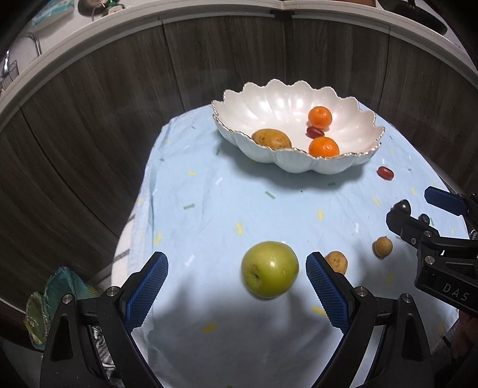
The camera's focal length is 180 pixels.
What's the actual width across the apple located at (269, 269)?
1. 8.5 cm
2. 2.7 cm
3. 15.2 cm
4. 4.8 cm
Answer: 4.
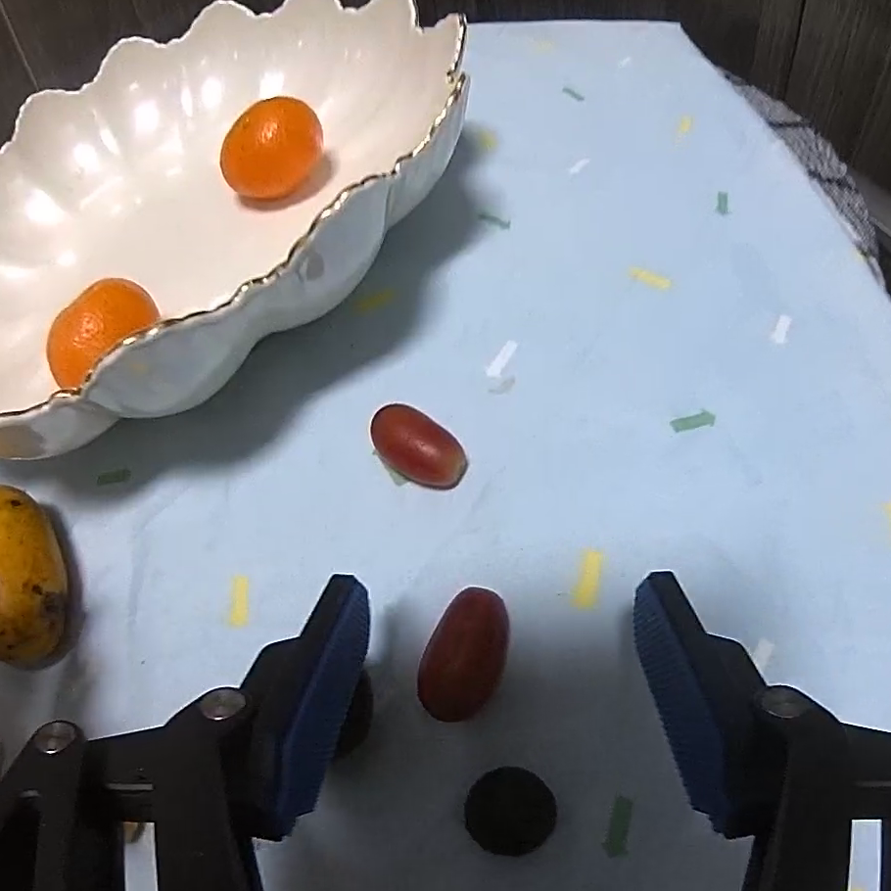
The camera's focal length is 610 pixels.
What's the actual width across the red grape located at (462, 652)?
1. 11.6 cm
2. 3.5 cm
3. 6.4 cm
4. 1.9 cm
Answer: 4.
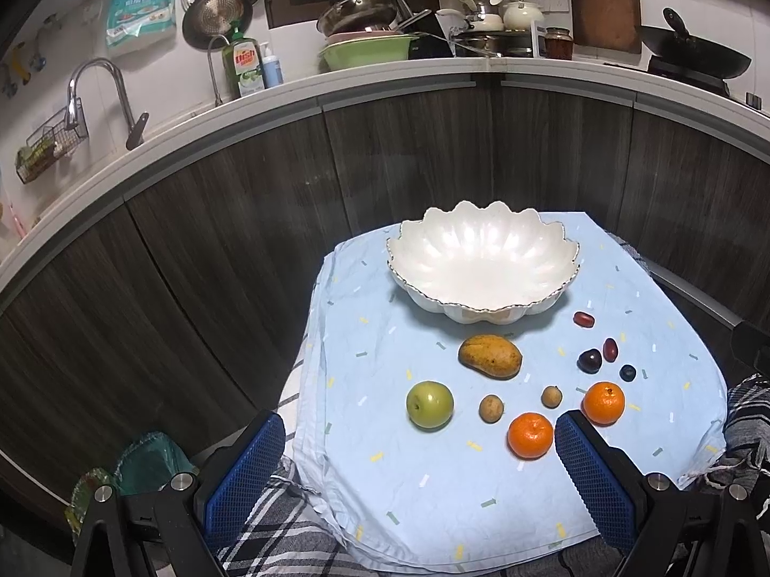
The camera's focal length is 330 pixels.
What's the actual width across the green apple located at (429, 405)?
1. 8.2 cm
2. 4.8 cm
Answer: 2.
